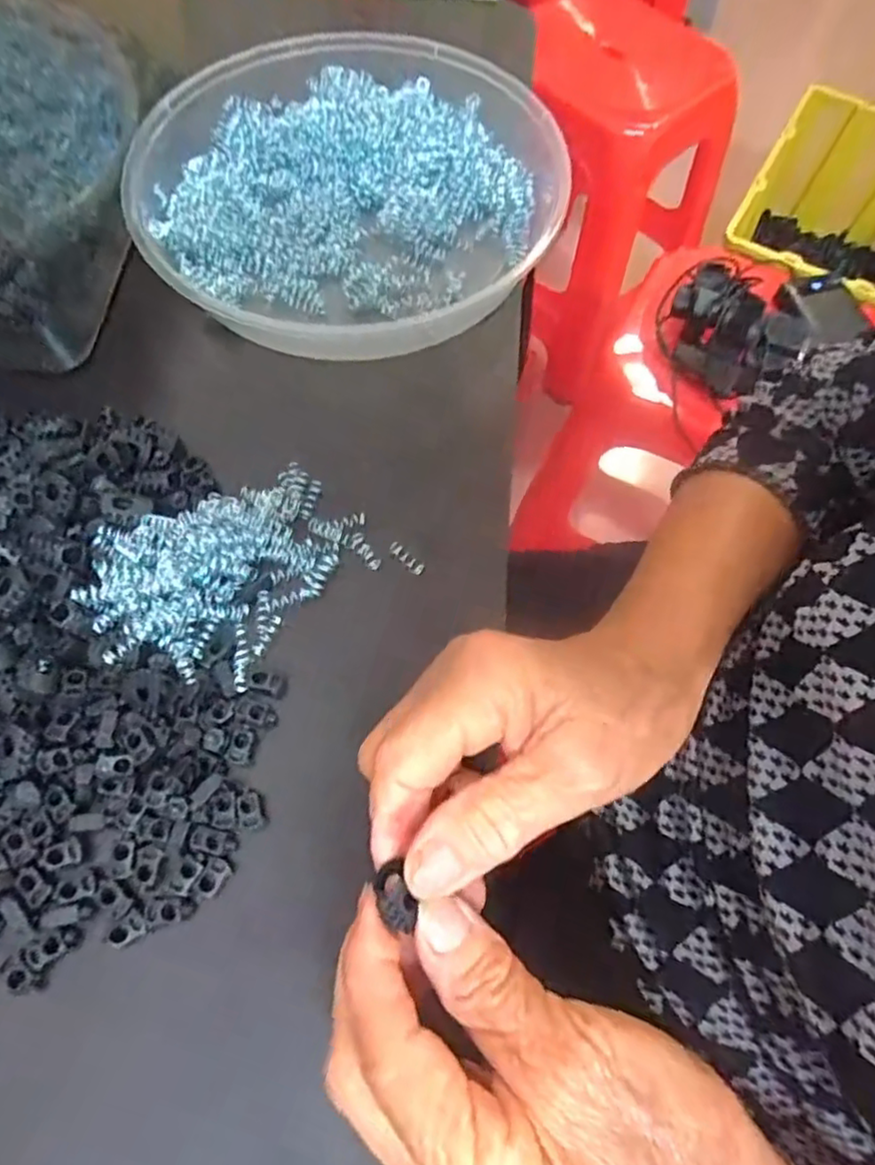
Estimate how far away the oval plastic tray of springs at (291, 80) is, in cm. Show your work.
Opposite edges: (122, 195), (570, 195)
True span ≈ 25.3 cm
Span in pixels = 570 - 122 = 448 px
Focal length ≈ 640 px
Depth = focal length * true span / span in pixels = 640 * 25.3 / 448 = 36.1 cm
